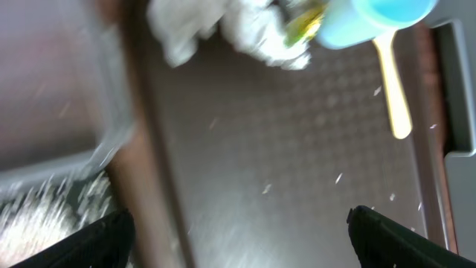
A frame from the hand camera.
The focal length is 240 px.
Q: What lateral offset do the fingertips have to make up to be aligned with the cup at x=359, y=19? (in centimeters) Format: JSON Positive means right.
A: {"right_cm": 9.3}
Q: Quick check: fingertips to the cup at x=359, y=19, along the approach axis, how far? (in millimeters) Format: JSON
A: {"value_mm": 134}
